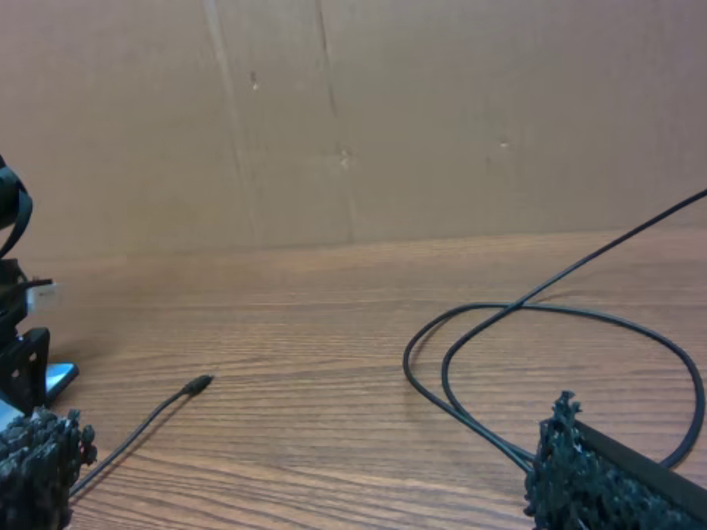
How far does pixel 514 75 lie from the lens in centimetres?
53.9

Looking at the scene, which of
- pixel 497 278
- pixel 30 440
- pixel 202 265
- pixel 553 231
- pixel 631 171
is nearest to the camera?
pixel 30 440

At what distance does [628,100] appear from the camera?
0.529 metres

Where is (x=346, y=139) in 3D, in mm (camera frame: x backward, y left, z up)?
(-605, 10, 159)

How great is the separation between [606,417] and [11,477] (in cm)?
35.2

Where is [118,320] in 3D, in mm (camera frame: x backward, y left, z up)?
(-555, 285, -67)

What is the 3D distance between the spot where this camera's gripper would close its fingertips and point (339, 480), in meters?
0.243

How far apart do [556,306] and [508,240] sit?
0.156 meters

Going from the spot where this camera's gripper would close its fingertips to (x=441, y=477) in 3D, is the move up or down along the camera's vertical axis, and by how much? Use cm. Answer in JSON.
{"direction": "down", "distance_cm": 9.9}

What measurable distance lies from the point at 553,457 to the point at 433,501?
8.79 inches

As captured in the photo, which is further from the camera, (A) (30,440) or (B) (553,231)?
(B) (553,231)

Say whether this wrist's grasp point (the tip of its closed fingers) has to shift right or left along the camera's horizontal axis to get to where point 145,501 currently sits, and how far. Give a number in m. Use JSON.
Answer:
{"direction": "left", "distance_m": 0.133}

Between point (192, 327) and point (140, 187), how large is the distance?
0.294 metres

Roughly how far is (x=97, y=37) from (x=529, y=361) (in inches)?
25.69

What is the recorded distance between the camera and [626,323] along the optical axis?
16.53 inches

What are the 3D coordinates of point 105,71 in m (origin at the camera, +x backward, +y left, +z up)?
(-0.628, 0.343, 0.268)

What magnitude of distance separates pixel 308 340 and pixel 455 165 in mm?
288

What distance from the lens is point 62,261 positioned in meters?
0.773

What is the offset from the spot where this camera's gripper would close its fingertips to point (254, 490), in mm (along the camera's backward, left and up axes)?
(-217, 57, -115)

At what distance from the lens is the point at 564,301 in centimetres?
46.6

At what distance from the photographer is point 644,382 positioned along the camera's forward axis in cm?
35.9

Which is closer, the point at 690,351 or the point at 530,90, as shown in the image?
the point at 690,351

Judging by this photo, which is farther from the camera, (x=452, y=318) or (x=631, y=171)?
(x=631, y=171)

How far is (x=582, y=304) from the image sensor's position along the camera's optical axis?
458 millimetres

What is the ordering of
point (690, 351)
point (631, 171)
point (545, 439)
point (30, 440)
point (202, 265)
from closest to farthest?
1. point (30, 440)
2. point (545, 439)
3. point (690, 351)
4. point (631, 171)
5. point (202, 265)

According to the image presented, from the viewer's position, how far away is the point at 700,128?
1.731 ft

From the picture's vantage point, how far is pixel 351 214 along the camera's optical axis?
0.646m
